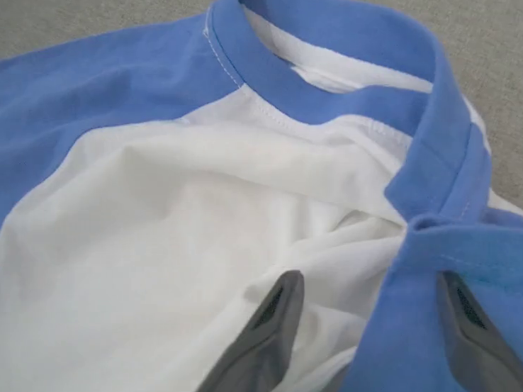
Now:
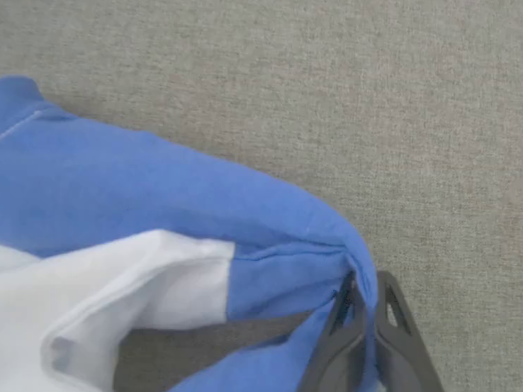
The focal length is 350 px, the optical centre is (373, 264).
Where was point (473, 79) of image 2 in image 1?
out of view
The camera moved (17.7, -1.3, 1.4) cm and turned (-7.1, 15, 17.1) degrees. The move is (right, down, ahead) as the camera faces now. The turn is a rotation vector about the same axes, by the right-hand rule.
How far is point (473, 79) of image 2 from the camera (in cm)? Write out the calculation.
Match in image 1: out of view, so can't triangulate
Estimated depth ≈ 17.4 cm
